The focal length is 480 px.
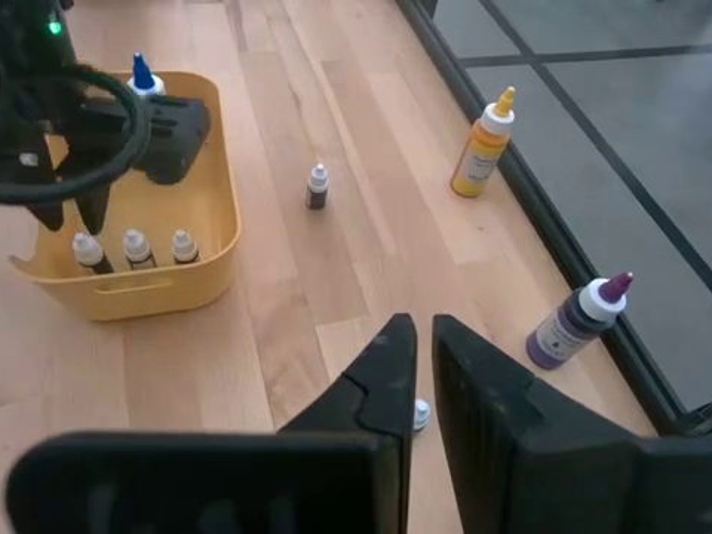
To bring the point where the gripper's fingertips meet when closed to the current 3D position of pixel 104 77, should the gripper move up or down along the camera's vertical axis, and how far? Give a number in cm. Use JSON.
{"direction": "up", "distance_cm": 11.8}

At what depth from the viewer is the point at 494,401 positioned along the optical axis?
2.66 inches

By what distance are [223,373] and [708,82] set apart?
9.422 feet

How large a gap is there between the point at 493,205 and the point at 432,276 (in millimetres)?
118

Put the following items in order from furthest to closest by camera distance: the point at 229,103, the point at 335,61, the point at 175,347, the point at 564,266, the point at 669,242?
1. the point at 669,242
2. the point at 335,61
3. the point at 229,103
4. the point at 564,266
5. the point at 175,347

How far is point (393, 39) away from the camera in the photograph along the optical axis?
0.638 meters

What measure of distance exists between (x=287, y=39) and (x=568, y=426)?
632 mm

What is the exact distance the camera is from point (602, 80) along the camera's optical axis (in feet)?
7.189

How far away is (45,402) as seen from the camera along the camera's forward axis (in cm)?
32.5

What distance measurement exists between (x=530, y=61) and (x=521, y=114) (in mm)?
432

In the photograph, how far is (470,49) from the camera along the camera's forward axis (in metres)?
2.183

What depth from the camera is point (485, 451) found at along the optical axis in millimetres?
70

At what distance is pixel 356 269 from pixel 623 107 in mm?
2168

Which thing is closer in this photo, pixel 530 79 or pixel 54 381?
pixel 54 381

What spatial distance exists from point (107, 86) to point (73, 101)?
1.8 cm

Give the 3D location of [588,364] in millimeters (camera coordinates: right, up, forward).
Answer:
(196, -82, 400)

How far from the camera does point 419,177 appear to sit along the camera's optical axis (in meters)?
0.497

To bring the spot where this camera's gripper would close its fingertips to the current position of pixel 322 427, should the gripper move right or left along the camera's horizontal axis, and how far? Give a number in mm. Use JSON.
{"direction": "left", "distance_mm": 17}

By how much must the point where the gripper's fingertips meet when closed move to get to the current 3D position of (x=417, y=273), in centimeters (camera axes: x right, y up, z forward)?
(4.2, 1.2, 32.0)

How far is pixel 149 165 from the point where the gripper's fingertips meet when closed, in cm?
20.9

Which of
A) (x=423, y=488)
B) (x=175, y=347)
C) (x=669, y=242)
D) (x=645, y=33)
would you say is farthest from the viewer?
(x=645, y=33)

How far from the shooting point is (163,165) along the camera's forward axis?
259mm

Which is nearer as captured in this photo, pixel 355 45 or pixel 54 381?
pixel 54 381

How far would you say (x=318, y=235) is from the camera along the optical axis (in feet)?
1.436

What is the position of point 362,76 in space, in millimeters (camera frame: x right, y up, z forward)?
(8, 230, 581)

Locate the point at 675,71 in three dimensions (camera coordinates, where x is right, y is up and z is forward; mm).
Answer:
(1591, 970, 2337)
